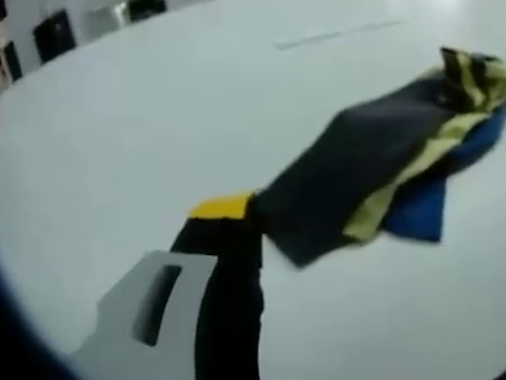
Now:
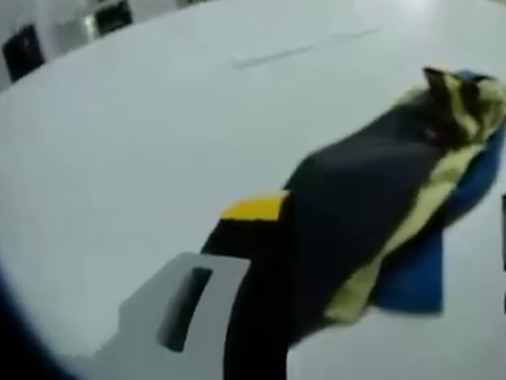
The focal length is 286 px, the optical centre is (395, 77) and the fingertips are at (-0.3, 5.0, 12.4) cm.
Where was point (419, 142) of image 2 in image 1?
[431, 105]
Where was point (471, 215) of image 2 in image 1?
[472, 168]
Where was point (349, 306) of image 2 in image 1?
[365, 226]
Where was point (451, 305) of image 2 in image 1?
[450, 238]
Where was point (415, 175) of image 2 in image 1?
[425, 129]
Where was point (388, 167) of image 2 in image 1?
[405, 120]
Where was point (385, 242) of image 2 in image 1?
[398, 174]
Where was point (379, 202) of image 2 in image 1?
[395, 144]
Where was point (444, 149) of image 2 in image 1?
[453, 112]
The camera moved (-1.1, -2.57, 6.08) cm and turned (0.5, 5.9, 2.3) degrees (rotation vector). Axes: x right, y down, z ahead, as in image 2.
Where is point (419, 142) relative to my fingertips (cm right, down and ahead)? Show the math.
In image 1: (431, 105)
Lens distortion: small
Without the rotation = (431, 105) rotated by (-0.5, -5.9, -2.3) degrees = (403, 106)
Shift in y = 106 - 142 = -36 px
Pixels from centre = 106 - 77 = 29 px
Depth = (focal length * move down - pixels from centre * move ahead) / shift = (286 * (-2.57) - 29 * 6.08) / (-36) = (-735.02 - 176.32) / (-36) = -911.34 / (-36) = 25.3 cm
Right of the camera: about 2.1 cm
Down from the camera: about 5.9 cm
From the fingertips = (right, down, depth) - fingertips = (2.1, 5.9, 25.3) - (-0.3, 5.0, 12.4) = (2.4, 0.9, 12.9) cm
If I closed now, would that point be between the fingertips? no
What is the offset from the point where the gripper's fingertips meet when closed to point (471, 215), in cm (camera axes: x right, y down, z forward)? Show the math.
In image 1: (472, 168)
Lens distortion: too large to triangulate
Estimated depth: about 21.6 cm
Right of the camera: about 6.4 cm
Down from the camera: about 11.6 cm
From the fingertips = (right, down, depth) - fingertips = (6.4, 11.6, 21.6) - (-0.3, 5.0, 12.4) = (6.7, 6.6, 9.2) cm
If I closed now, would that point be between the fingertips? no
